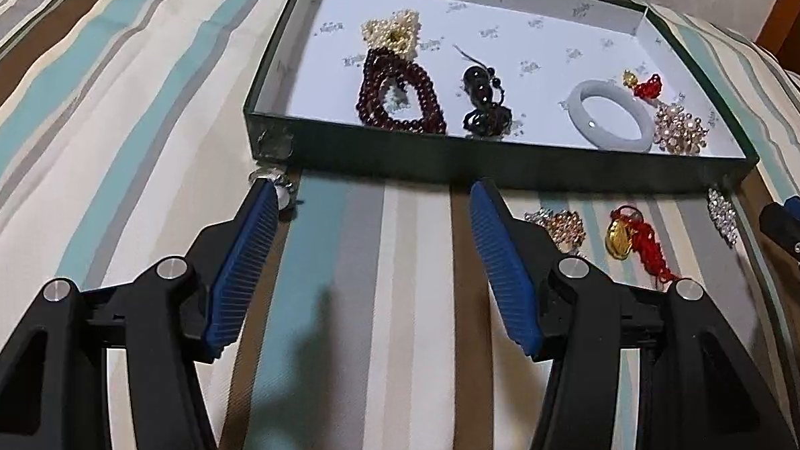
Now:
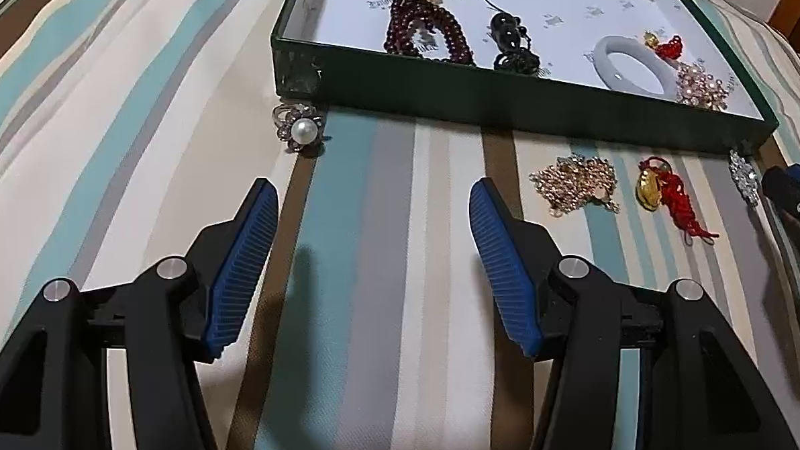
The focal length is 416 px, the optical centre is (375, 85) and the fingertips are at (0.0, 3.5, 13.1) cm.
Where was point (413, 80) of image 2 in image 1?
[383, 144]
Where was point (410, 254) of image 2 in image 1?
[376, 313]
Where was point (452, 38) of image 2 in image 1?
[424, 96]
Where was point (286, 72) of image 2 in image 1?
[259, 140]
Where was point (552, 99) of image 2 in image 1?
[521, 158]
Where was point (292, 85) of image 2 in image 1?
[266, 152]
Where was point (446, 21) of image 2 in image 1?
[419, 78]
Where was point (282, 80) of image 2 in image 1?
[257, 146]
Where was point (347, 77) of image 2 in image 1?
[319, 144]
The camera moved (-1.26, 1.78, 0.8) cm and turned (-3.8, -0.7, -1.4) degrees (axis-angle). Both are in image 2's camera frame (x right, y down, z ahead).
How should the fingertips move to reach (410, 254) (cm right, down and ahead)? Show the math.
Same point in image 1: (376, 313)
Lens distortion: too large to triangulate
Estimated depth ≈ 14.4 cm
Right of the camera ≈ 1.3 cm
Down from the camera ≈ 6.2 cm
Offset = (right, down, depth) − fingertips = (1.3, 6.2, 14.4) − (0.0, 3.5, 13.1) = (1.3, 2.7, 1.3) cm
Is that point where the fingertips would close? no
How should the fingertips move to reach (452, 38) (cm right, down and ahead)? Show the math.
Same point in image 1: (424, 96)
Lens distortion: small
Corrected for the turn = (424, 96) rotated by (3.8, 0.7, 1.4) degrees = (429, 70)
Parallax in y = 70 − 38 = 32 px
Pixels from centre = 70 − 85 = -15 px
Depth = (focal length × move down − pixels from centre × move ahead) / parallax = (416 × 1.78 − (-15) × 0.8) / 32 = (740.48 − (-12)) / 32 = 752.48 / 32 = 23.5 cm
Right of the camera = (x − centre x) × depth / focal length = (452 − 375) × 23.5 / 416 = 4.3 cm
Down from the camera = (y − centre y) × depth / focal length = (38 − 85) × 23.5 / 416 = -2.7 cm
Offset = (right, down, depth) − fingertips = (4.3, -2.7, 23.5) − (0.0, 3.5, 13.1) = (4.3, -6.2, 10.4) cm
Is that point where the fingertips would close? no
